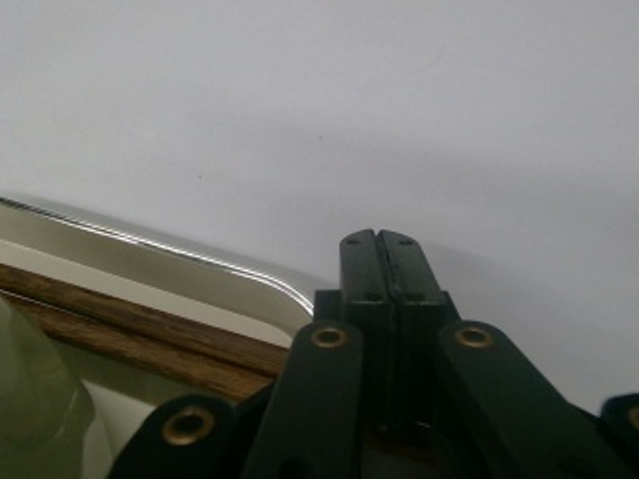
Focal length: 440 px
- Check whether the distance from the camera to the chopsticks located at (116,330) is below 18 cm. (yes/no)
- yes
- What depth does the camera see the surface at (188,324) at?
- approximately 12.3 cm
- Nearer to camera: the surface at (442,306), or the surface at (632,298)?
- the surface at (442,306)
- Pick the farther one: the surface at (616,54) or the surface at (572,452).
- the surface at (616,54)
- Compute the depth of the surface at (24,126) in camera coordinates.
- approximately 16.4 cm
